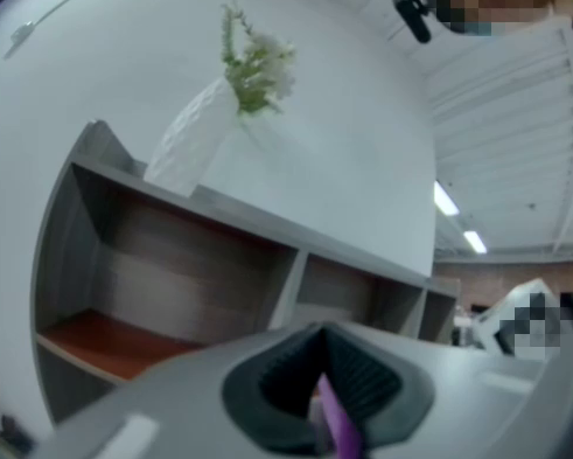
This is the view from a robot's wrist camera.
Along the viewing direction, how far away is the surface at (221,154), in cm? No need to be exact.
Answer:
31 centimeters
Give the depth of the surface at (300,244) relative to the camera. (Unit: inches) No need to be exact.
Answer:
8 inches
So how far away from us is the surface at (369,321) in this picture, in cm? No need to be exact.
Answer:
39 centimeters
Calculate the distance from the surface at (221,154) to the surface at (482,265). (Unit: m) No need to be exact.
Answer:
5.80 meters
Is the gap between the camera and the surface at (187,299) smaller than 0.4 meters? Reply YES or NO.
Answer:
YES
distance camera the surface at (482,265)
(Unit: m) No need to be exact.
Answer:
2.79 meters
